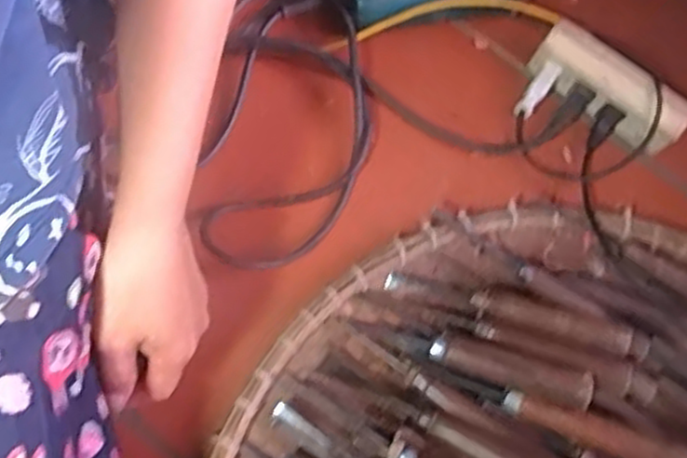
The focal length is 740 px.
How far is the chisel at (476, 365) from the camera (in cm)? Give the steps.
Edges: (382, 335), (593, 396)
Real size ≈ 15.0 cm
Size in pixels = √((593 − 382)² + (396 − 335)²) = 220 px
Depth = focal length × real size ÷ size in pixels = 740 × 15.0 ÷ 220 = 50.5 cm
